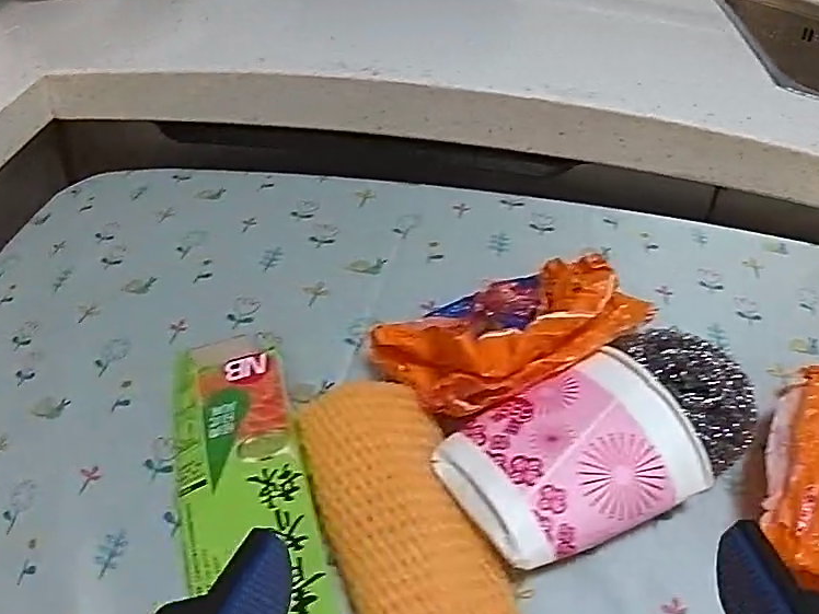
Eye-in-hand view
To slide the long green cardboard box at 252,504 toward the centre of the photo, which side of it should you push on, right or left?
left
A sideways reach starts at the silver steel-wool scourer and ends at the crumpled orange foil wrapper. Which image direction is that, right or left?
left
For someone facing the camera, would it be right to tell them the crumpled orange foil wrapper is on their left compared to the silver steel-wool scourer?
no
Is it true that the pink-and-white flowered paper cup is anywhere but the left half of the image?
yes
